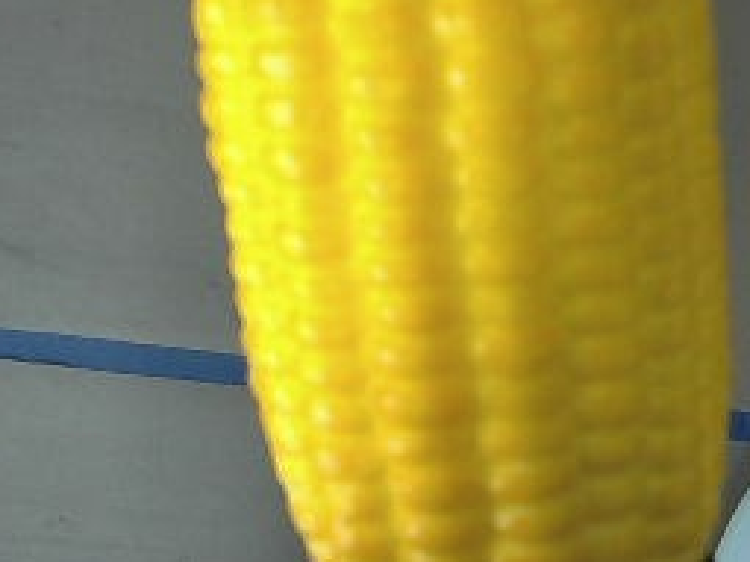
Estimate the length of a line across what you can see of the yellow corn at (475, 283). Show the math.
Real span ≈ 4.6 cm
Edges: (236, 305), (728, 260)
Span in pixels = √((728 - 236)² + (305 - 260)²) = 494 px
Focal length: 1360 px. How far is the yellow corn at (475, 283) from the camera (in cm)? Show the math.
Distance from the camera = focal length · real span / span in pixels = 1360 · 4.6 / 494 = 12.7 cm
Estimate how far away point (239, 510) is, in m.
0.434
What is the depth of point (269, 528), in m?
0.435
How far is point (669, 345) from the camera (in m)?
0.122
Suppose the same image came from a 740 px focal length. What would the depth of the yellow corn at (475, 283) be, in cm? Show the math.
Distance from the camera = focal length · real span / span in pixels = 740 · 4.6 / 494 = 6.9 cm
